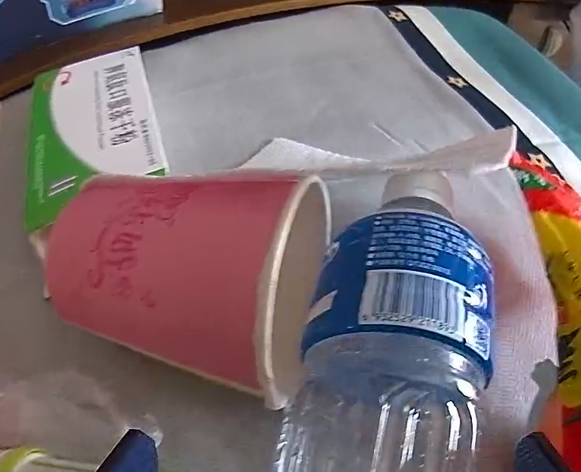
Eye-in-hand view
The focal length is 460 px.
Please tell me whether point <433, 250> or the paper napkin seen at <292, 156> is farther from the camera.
paper napkin seen at <292, 156>
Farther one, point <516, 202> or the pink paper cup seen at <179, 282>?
point <516, 202>
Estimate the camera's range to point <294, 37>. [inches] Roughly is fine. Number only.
13
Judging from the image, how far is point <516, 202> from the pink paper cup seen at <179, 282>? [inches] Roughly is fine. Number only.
7
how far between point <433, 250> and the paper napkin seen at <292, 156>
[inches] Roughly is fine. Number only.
5
